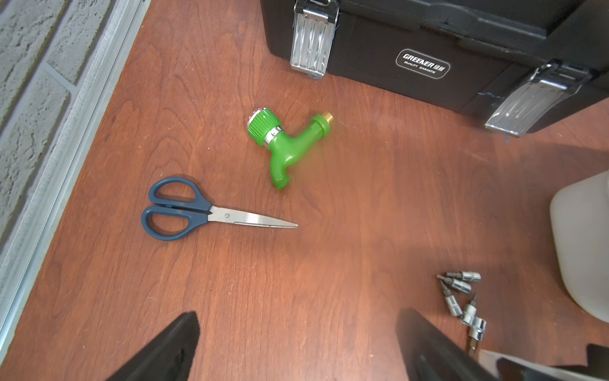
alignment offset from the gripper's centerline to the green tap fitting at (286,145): 15mm left / 26mm up.
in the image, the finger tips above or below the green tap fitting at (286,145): Below.
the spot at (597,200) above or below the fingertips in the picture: Above.
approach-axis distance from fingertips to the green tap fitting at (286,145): 180mm.
